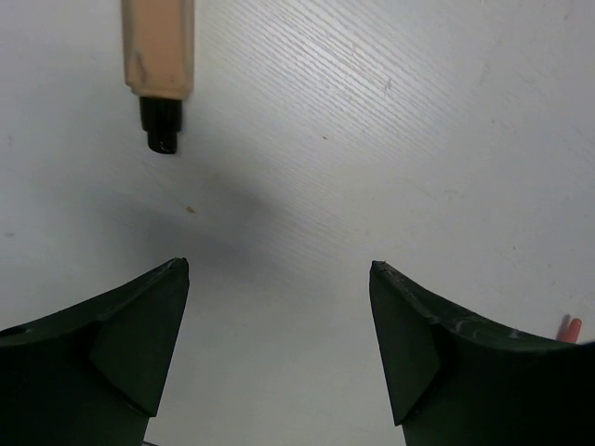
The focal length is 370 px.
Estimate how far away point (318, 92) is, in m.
0.230
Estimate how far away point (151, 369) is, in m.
0.111
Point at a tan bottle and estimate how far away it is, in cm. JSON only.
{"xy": [158, 27], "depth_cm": 18.4}
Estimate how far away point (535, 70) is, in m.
0.238
